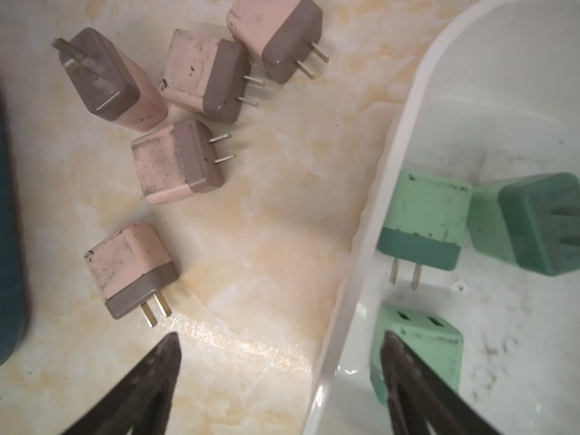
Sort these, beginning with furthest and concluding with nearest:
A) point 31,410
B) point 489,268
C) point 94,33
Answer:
point 31,410, point 489,268, point 94,33

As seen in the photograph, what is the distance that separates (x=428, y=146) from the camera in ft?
0.535

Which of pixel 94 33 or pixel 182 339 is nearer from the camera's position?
pixel 94 33

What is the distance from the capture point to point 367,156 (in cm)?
16.6

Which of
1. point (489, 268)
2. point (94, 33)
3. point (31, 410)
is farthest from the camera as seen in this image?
point (31, 410)

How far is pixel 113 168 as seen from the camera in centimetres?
17.7

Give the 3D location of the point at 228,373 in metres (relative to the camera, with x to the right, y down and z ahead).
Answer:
(-0.044, 0.103, 0.175)

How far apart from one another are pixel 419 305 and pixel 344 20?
0.600 ft

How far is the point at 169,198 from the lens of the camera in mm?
154

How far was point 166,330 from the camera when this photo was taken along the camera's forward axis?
0.177 metres

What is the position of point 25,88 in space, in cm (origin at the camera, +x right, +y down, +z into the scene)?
(-20.1, -9.1, 18.0)

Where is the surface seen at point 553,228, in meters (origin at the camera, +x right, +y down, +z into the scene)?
(0.119, 0.005, 0.116)

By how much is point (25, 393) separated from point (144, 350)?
10.4 centimetres

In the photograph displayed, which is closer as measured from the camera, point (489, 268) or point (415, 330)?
point (415, 330)

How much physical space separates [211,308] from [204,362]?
0.037 meters

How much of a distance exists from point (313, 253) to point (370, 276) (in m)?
0.040

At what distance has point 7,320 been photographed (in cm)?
17.0

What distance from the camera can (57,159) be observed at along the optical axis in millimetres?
180

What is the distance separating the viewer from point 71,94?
0.178 m

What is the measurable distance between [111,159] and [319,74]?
0.159 metres

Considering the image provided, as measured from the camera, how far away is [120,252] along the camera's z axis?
151 millimetres

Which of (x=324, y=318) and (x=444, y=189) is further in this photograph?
(x=324, y=318)

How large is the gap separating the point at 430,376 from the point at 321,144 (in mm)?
131
